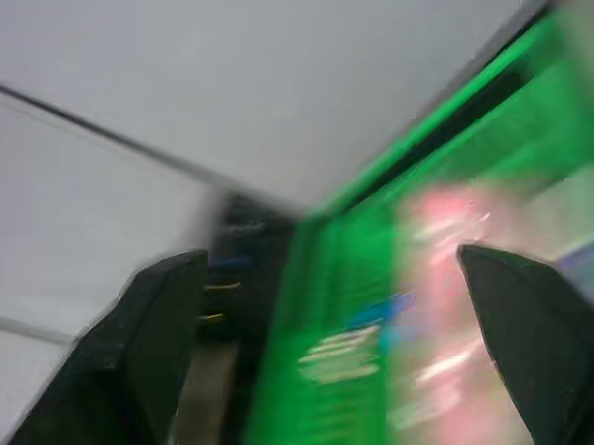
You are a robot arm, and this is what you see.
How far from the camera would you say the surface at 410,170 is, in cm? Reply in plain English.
The depth of the surface at 410,170 is 34.7 cm.

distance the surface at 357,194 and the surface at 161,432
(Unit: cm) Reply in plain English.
distance from the surface at 357,194 to the surface at 161,432 is roughly 33.9 cm

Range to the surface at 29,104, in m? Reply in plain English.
The surface at 29,104 appears at a camera distance of 0.797 m.

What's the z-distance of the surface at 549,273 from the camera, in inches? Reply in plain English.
The range from the camera to the surface at 549,273 is 3.0 in.

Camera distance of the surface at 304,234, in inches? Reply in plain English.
From the viewpoint of this photo, the surface at 304,234 is 15.8 in away.

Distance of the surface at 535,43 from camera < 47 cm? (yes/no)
yes

